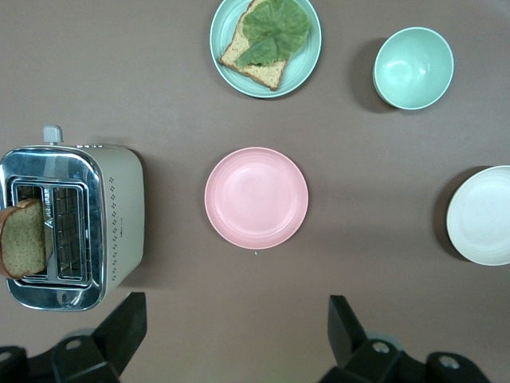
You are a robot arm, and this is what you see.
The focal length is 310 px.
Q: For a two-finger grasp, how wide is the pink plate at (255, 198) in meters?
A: It measures about 0.203 m.
